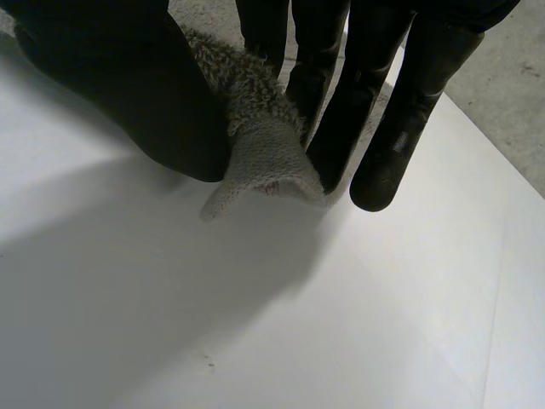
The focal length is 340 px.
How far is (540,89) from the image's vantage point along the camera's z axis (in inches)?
20.83

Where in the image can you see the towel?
(260, 148)

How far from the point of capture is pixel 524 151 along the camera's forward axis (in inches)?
22.28

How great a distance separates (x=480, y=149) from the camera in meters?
0.498

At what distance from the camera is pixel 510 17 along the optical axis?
1.711 feet

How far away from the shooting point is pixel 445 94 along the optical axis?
0.606 metres

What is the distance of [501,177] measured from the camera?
18.28 inches

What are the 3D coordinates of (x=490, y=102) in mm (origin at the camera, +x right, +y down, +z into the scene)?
(380, -171, 572)

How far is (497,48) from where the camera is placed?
1.780ft

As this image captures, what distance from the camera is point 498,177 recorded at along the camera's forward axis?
458 millimetres

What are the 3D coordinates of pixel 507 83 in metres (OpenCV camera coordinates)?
(0.395, -0.196, 0.550)
